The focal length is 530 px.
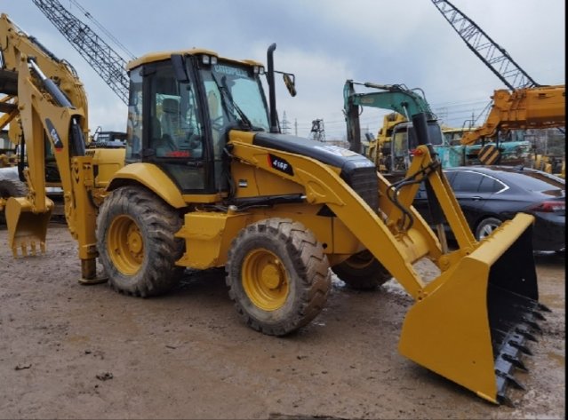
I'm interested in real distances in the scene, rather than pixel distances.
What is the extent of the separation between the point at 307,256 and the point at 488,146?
13.2 metres

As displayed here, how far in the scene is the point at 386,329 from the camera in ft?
16.5

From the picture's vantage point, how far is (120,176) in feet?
19.8

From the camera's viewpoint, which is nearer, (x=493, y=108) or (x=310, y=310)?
(x=310, y=310)

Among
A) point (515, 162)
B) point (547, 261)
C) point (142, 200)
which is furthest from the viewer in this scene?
point (515, 162)

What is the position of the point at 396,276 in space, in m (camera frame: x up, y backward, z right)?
(-0.54, -4.29, 0.92)

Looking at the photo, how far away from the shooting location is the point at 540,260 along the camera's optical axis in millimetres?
8141

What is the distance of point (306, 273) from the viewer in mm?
4449

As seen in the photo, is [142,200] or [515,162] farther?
[515,162]

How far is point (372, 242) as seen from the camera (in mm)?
4445

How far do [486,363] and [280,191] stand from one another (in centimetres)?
258

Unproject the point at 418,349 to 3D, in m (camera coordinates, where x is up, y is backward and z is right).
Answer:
(-1.00, -3.80, 0.97)

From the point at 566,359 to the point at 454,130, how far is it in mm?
19884

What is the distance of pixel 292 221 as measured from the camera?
4.75 meters

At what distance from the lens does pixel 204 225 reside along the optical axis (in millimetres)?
5344

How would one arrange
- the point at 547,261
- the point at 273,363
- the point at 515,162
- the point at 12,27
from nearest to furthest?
the point at 273,363 → the point at 547,261 → the point at 12,27 → the point at 515,162

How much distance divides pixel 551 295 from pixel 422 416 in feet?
11.8

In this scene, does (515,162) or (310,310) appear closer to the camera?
(310,310)

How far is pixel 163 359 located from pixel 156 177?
86.5 inches

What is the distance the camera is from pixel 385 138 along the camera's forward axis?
18516mm

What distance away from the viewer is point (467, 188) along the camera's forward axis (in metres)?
8.72

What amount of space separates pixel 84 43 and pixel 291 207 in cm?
3252

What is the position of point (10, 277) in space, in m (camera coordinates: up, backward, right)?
(-0.92, -7.21, -3.74)
